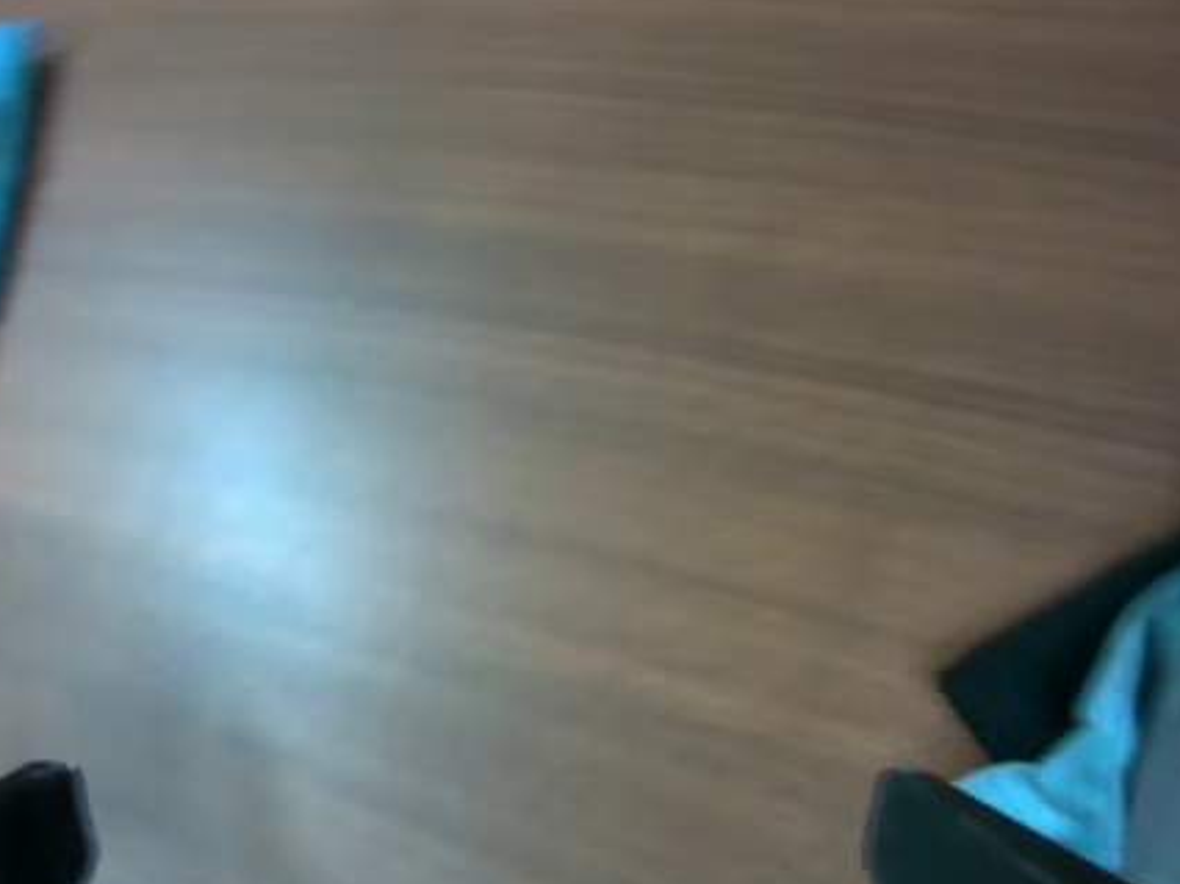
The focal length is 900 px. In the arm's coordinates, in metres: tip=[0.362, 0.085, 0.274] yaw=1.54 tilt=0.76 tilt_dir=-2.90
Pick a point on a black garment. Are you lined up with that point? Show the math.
Black garment: pixel (1070, 649)
Going straight down, the gripper lands at: (659, 769)
Gap right in the image ≈ 0.150 m
Gap up in the image ≈ 0.042 m
Image right, in the arm's axes = (cos(yaw), sin(yaw)) = (cos(1.54), sin(1.54)) = (0.031, 1.000)
Image up, in the arm's axes = (-sin(yaw), cos(yaw)) = (-1.000, 0.031)
Move = gap right × image right + gap up × image up = 0.150 × (0.031, 1.000) + 0.042 × (-1.000, 0.031) = (-0.037, 0.151) m
Goal = tip + move = (0.362, 0.085) + (-0.037, 0.151) = (0.325, 0.236) m
Length of the move = √((-0.037)² + 0.151²) = 0.155 m
Lined up (within 0.02 m)? 0.155 ≥ 0.02, so no
